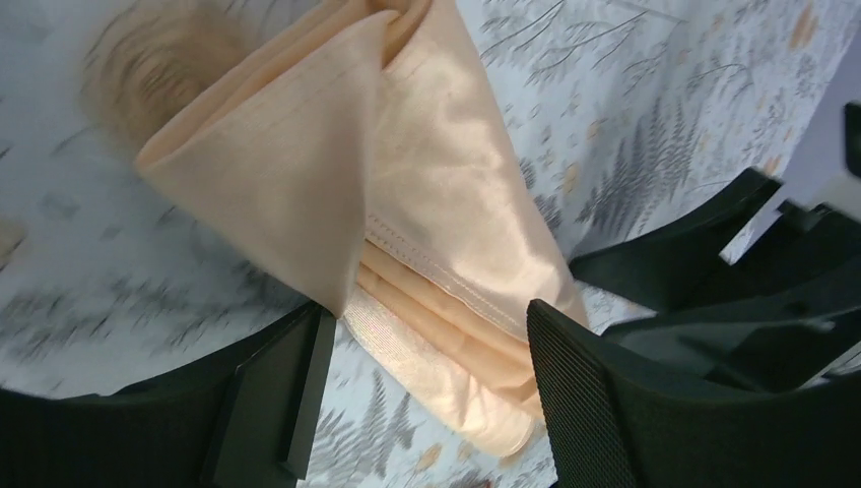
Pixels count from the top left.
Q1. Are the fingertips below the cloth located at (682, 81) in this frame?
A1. yes

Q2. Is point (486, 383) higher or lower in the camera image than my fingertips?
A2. lower

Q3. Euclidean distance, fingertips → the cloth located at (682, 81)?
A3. about 233 mm

